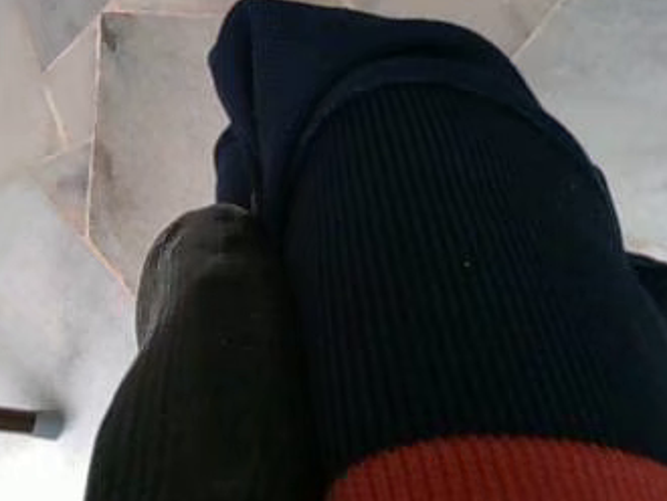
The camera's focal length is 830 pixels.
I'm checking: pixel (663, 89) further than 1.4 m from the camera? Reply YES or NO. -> NO
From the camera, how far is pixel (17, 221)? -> 69.7 cm
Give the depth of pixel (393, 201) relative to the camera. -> 7.1 cm
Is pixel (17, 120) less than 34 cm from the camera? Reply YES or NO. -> NO
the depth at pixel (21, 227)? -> 69.8 cm
